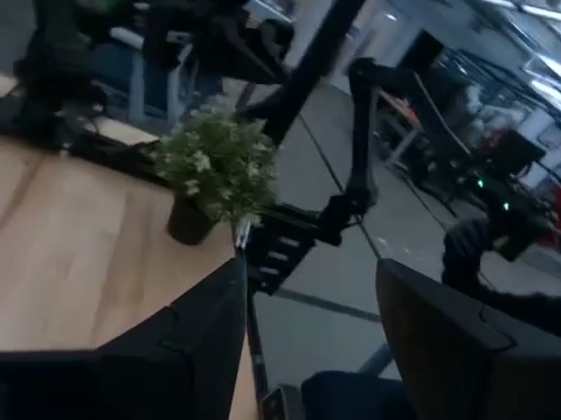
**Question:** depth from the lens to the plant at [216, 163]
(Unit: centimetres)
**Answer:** Somewhere near 51.7 centimetres.

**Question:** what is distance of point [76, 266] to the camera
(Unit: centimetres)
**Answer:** I'd estimate 47.5 centimetres.

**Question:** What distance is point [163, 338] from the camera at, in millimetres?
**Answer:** Roughly 61 millimetres from the viewpoint.

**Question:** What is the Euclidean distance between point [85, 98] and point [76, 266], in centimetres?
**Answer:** 37.4 centimetres or so.

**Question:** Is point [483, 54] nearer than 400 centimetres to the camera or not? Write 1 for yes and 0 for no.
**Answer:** 0

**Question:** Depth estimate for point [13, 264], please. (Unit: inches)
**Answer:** Roughly 17.0 inches from the viewpoint.

